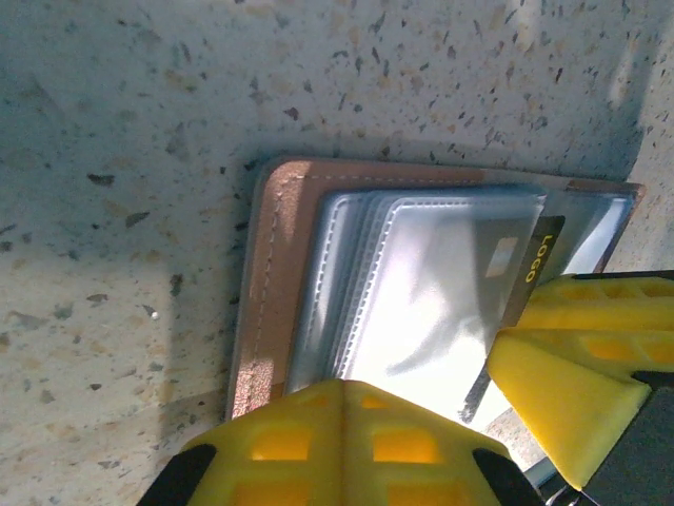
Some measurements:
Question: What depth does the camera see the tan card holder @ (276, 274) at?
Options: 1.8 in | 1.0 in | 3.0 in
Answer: 3.0 in

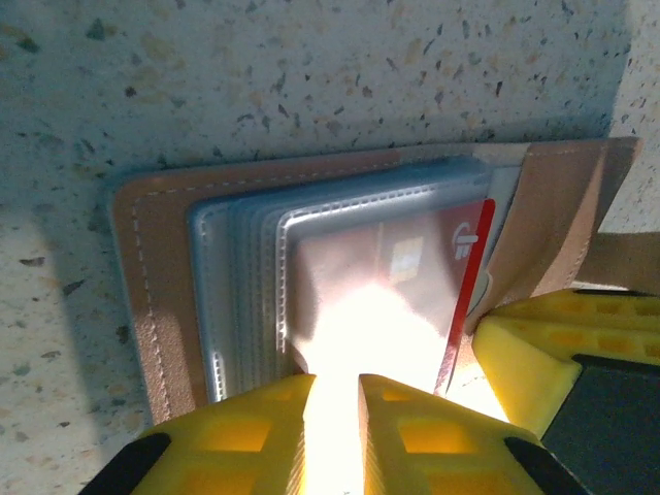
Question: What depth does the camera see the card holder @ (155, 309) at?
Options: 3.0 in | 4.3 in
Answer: 3.0 in

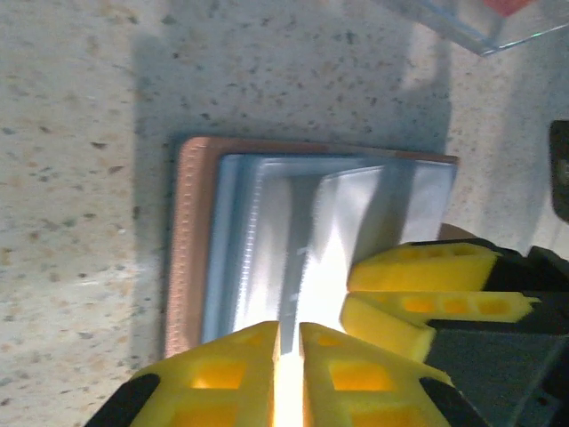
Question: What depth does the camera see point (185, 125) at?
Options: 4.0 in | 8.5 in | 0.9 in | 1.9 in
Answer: 4.0 in

